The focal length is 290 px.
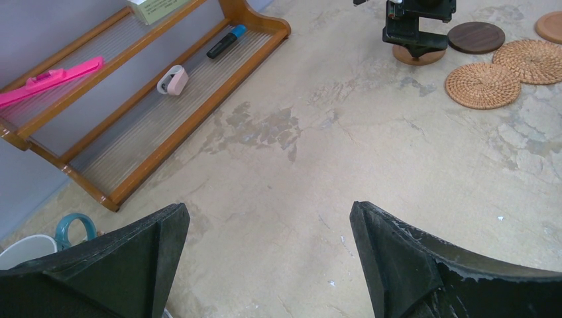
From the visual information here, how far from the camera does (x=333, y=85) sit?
51.1 centimetres

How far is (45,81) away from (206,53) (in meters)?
0.32

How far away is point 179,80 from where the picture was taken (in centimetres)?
55.4

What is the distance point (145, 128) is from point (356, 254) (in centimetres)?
44.0

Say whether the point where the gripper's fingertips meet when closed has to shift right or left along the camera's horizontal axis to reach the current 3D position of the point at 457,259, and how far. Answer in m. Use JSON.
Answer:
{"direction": "right", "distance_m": 0.053}

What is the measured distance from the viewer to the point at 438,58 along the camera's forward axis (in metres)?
0.49

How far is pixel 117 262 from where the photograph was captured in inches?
3.44

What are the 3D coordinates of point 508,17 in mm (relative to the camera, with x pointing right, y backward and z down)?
(415, -524, -268)

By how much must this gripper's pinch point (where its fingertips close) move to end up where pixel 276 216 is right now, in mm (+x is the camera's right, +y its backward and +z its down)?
(-4, -238, 50)

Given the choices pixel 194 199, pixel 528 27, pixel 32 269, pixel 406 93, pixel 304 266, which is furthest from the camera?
pixel 528 27

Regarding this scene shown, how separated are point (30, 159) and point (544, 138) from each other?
773mm

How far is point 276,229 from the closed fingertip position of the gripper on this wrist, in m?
0.24

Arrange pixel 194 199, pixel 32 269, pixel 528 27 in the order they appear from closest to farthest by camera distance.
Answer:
pixel 32 269 → pixel 194 199 → pixel 528 27

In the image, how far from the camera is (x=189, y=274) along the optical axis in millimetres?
363

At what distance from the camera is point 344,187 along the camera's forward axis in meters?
0.39

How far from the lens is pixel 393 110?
1.477ft

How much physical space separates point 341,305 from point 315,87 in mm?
357

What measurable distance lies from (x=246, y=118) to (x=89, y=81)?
0.770 ft

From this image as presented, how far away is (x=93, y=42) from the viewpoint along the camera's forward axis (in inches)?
18.04

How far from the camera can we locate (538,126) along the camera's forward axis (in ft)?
1.26

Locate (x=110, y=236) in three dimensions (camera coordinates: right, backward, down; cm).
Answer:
(-5.9, -9.6, 2.6)

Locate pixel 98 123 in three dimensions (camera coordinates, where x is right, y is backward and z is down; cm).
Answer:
(-36.5, -55.1, -7.4)

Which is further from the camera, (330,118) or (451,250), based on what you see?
(330,118)

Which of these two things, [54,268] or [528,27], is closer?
[54,268]

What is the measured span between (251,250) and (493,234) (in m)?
0.28

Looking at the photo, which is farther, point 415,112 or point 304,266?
point 415,112

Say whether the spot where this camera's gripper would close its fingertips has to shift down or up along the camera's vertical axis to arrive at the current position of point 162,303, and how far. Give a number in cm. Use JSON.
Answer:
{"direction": "down", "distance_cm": 3.5}
